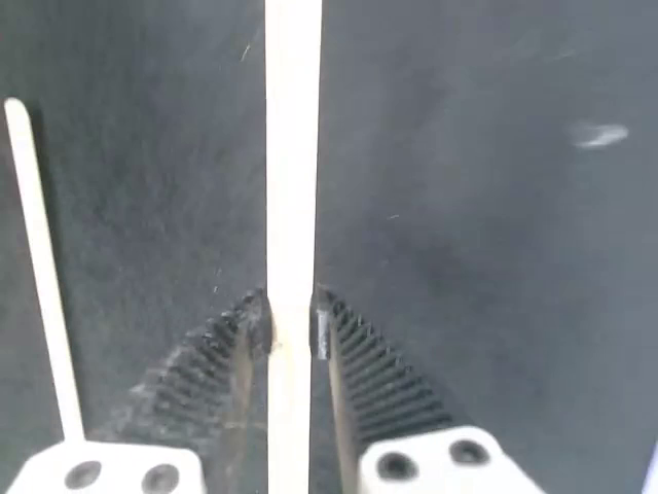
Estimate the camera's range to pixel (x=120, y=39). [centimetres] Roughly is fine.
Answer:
18 centimetres
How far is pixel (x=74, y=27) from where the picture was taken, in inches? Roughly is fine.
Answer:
7 inches
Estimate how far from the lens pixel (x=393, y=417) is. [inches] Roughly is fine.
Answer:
3 inches
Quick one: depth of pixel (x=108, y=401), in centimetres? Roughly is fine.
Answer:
20 centimetres
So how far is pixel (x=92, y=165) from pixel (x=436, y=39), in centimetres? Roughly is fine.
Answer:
16 centimetres
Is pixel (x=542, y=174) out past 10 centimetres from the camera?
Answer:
yes
